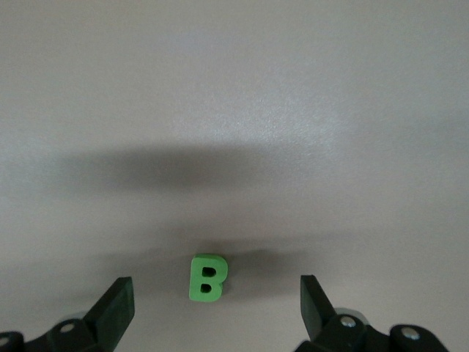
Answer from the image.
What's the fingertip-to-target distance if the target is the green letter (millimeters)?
35 mm.
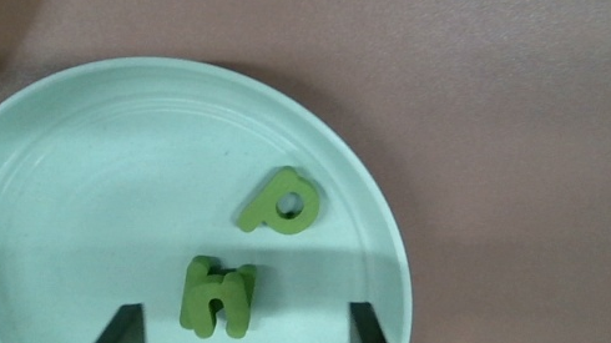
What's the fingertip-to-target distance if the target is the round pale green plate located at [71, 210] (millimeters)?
96 mm.
